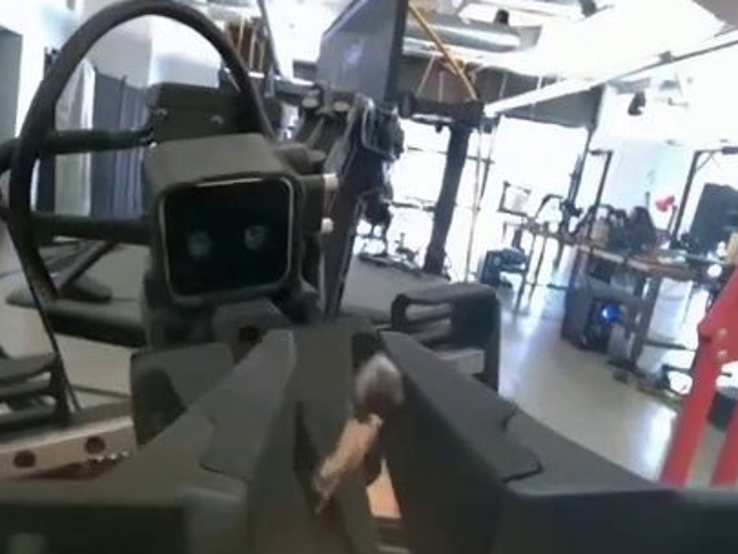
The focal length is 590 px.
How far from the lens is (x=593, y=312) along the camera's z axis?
498.7 cm

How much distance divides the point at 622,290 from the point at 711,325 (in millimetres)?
4774

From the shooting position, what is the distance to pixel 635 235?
16.247 feet

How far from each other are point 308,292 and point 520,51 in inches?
216.24

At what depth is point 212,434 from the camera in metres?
0.066

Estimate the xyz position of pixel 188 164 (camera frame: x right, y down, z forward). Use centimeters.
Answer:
(-5.8, -3.6, 18.2)

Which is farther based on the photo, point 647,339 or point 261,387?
point 647,339

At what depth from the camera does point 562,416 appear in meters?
3.521

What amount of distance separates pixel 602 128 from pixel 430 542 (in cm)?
552.6

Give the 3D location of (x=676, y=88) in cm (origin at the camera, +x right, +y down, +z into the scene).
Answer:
(242.7, -150.6, 506.5)

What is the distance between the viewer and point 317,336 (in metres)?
0.180

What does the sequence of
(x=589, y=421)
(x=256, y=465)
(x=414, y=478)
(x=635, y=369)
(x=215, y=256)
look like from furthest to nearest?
(x=635, y=369), (x=589, y=421), (x=215, y=256), (x=414, y=478), (x=256, y=465)

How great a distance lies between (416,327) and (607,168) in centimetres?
533.8

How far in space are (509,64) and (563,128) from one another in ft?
2.365

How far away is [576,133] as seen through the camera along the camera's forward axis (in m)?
5.152

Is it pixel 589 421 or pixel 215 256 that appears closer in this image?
pixel 215 256

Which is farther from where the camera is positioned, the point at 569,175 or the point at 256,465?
the point at 569,175

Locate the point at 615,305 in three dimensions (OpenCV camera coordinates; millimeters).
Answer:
(1888, 222, 4883)

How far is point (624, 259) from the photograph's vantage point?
15.760ft

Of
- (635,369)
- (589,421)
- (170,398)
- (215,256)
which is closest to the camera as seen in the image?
(170,398)

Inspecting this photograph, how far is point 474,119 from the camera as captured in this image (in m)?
1.244

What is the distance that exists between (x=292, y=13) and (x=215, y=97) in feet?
16.338

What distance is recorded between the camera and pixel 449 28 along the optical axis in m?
5.175
